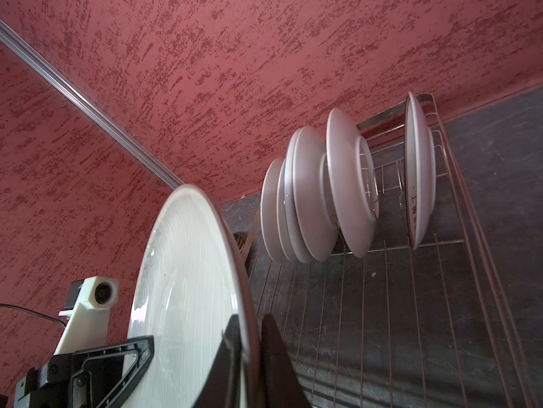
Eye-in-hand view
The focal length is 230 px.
Question: Say the depth of the spot at (360,233).
A. 0.17 metres B. 0.29 metres
Answer: B

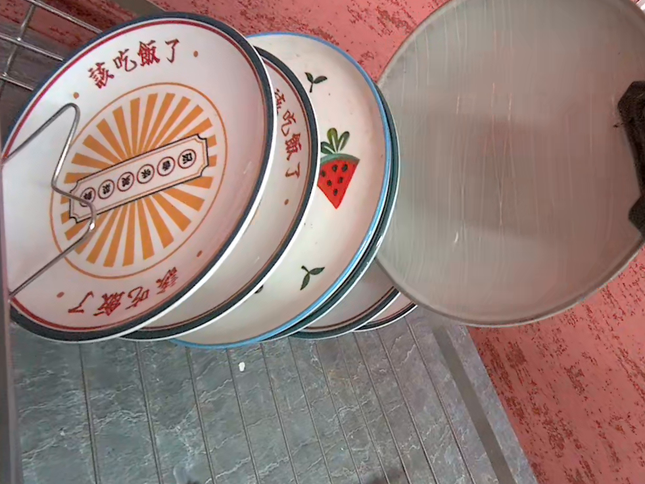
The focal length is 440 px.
Question: Say the depth of the spot at (280,440).
A. 0.04 metres B. 0.36 metres C. 0.17 metres D. 0.08 metres
Answer: B

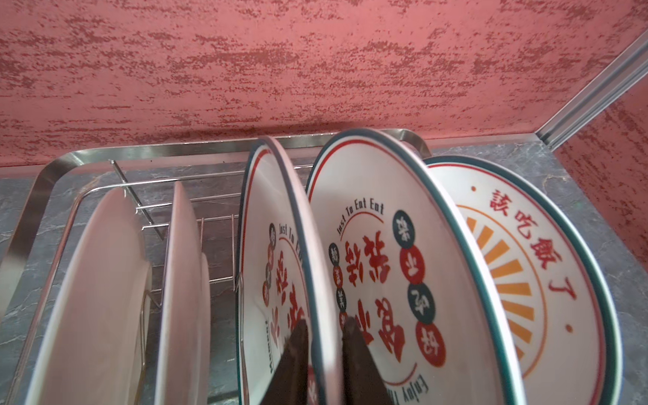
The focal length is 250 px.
Question: Say the depth of the spot at (364,387).
A. 0.07 metres B. 0.03 metres C. 0.02 metres D. 0.04 metres
Answer: A

